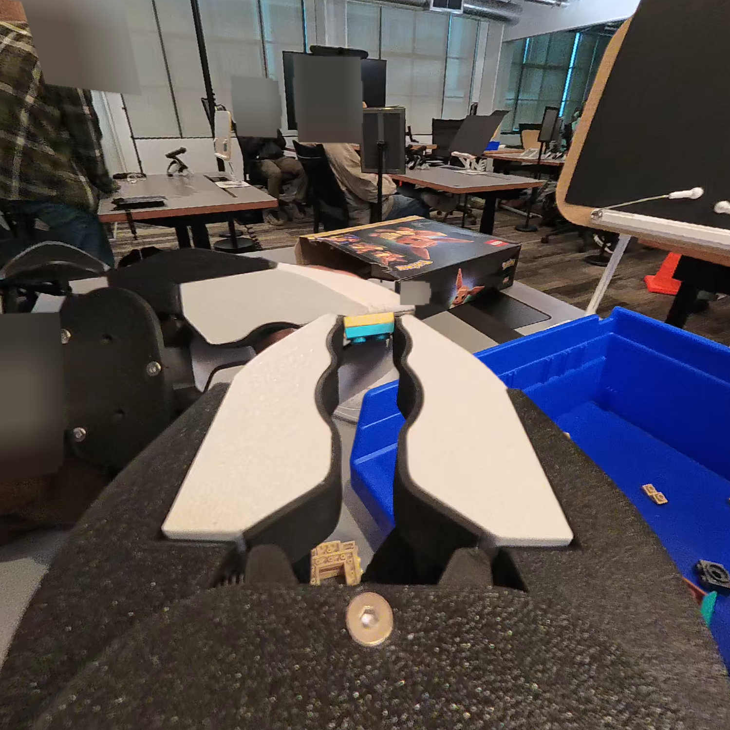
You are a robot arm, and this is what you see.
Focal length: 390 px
| range to the surface at [475, 493] (inches) | 2.8 |
| the surface at [627, 546] to the surface at [30, 209] straight line (inches) | 83.4 |
| distance from camera to the surface at [486, 516] (inches) | 2.7 |
| measured depth of the surface at [706, 444] (inches) | 13.0 |
| the surface at [205, 209] distance from viewpoint (inches) | 68.5 |
| the surface at [30, 209] distance from viewpoint (inches) | 60.7 |
